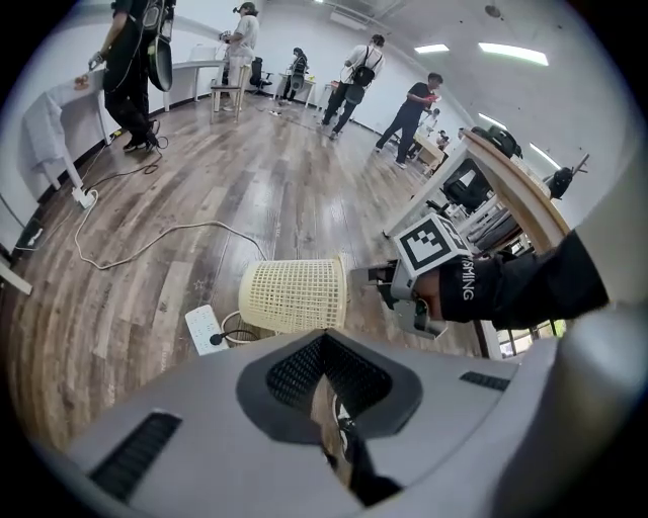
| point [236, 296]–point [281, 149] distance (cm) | 131.1 |
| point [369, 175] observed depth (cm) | 151.7 |
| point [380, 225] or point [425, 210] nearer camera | point [380, 225] |
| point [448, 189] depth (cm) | 121.8 |
